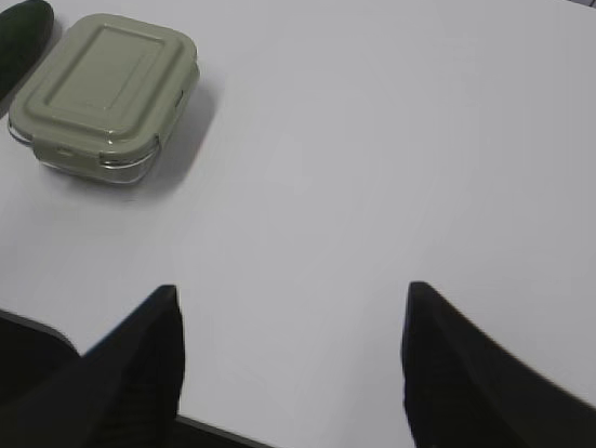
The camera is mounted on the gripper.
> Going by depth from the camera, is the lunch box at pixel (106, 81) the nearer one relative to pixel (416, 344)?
no
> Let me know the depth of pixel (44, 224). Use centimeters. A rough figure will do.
~37 centimeters
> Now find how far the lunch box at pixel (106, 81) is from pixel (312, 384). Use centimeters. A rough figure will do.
~25 centimeters
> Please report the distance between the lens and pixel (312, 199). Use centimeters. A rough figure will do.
~41 centimeters
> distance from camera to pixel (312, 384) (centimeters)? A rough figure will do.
~33 centimeters
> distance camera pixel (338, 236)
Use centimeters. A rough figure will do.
~40 centimeters
